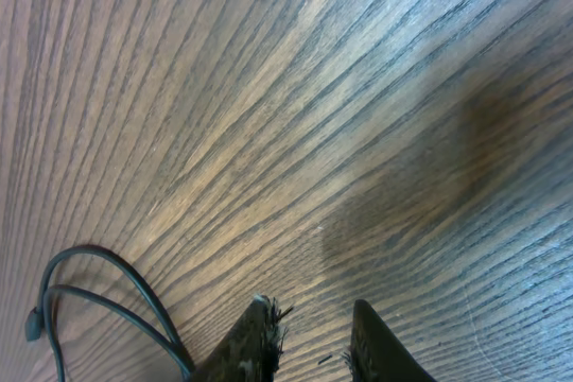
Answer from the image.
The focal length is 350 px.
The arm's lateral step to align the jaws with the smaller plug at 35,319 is 21.1 centimetres to the left.
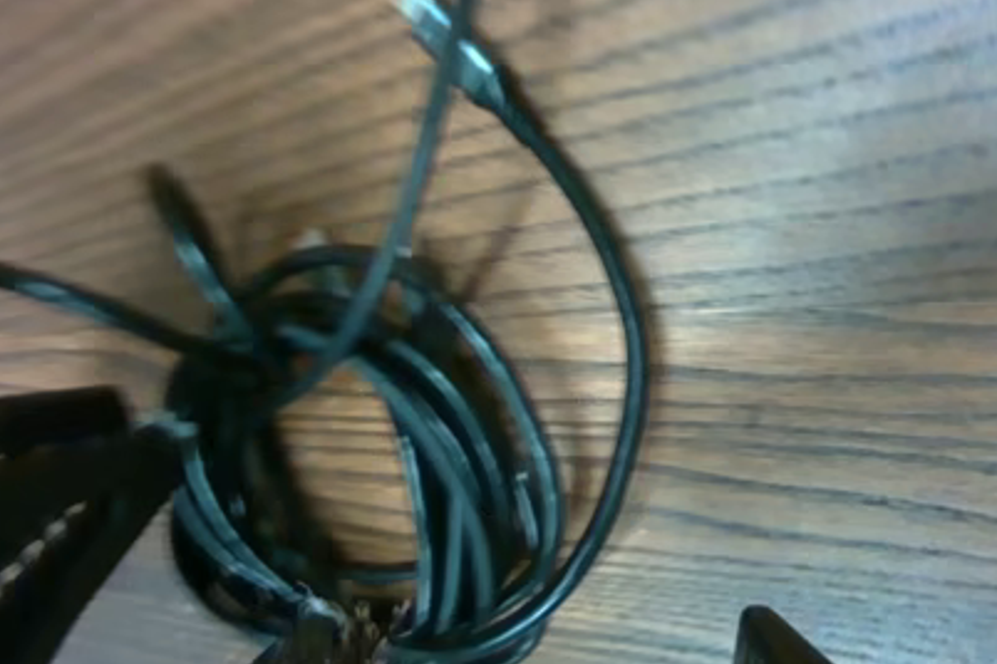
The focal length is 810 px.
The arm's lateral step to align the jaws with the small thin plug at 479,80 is 1.9 centimetres to the left.
